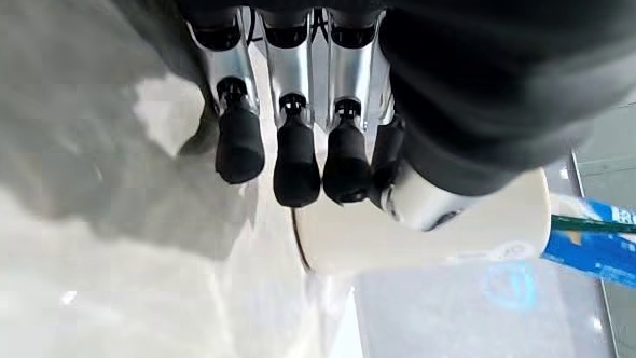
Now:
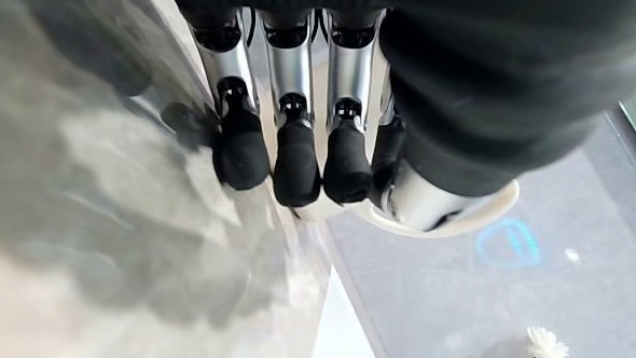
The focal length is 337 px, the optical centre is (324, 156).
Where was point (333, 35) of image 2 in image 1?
on the gripper
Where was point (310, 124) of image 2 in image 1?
on the gripper
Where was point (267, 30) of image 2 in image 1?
on the gripper
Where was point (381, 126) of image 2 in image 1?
on the gripper
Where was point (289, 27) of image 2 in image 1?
on the gripper
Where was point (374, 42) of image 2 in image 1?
on the gripper
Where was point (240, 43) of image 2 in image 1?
on the gripper
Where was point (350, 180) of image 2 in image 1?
on the gripper
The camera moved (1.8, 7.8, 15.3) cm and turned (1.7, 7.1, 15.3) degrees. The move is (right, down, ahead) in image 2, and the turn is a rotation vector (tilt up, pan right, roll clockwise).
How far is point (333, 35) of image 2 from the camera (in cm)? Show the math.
Same point in image 1: it moves with the camera, so can't triangulate
Depth ~ 12.2 cm
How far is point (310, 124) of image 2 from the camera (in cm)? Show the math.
Same point in image 1: it moves with the camera, so can't triangulate
Depth ~ 14.5 cm
